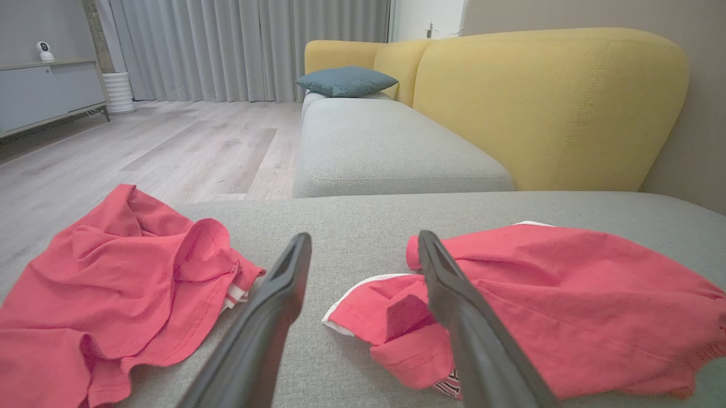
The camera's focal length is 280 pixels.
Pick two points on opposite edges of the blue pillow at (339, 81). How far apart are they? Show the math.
Physical size ≈ 64.3 cm
Opposite edges: (296, 81), (397, 81)
Size in pixels = 397 - 296 = 101 px
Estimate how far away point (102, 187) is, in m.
1.245
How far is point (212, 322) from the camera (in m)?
0.225
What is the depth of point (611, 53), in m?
0.540
